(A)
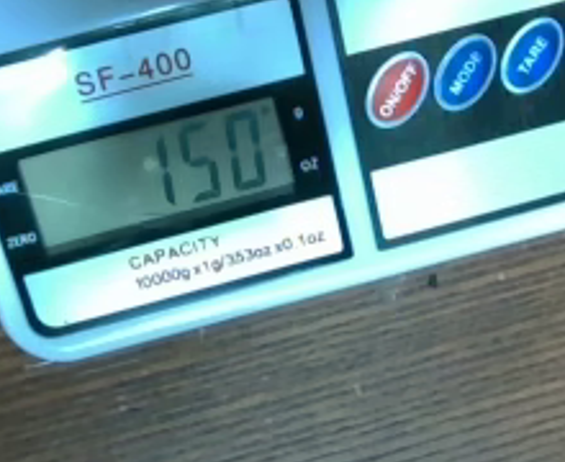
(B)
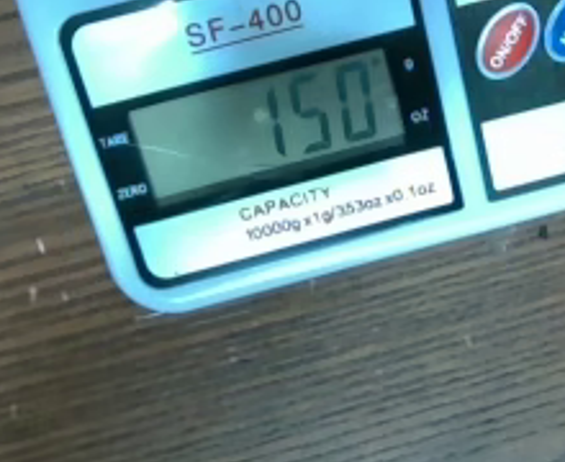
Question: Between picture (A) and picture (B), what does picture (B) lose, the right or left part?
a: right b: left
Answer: a

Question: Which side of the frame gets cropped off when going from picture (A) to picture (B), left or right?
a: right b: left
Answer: a

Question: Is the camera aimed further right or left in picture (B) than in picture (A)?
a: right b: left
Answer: b

